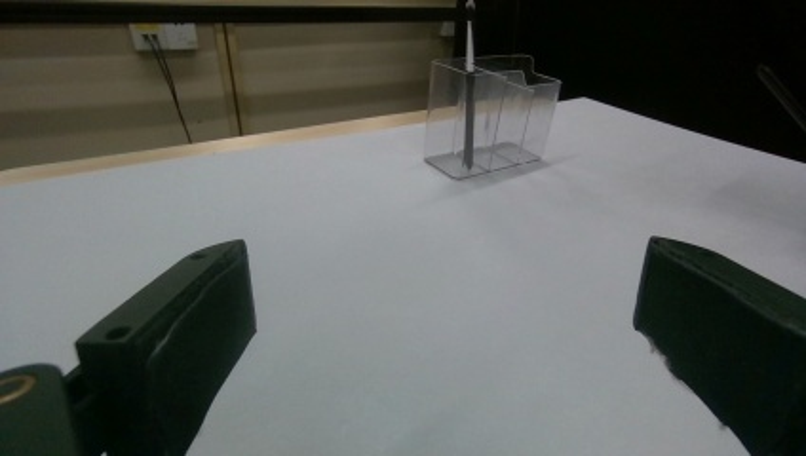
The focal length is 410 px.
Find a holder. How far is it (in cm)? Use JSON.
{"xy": [495, 114], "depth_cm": 38.2}
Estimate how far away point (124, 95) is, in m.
1.22
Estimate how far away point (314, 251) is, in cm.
28.9
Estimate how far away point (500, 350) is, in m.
0.23
